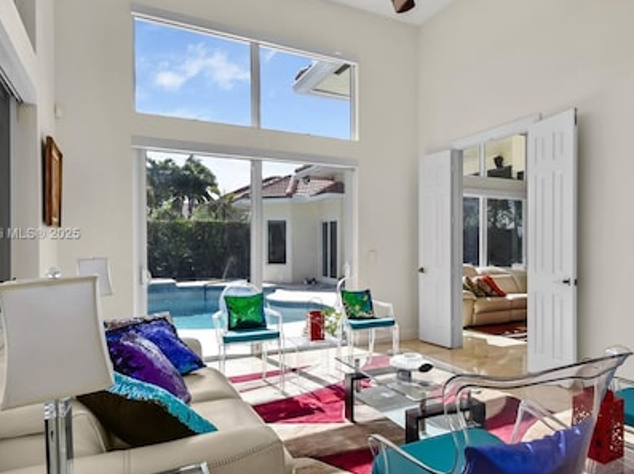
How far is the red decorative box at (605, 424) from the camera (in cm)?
189.3
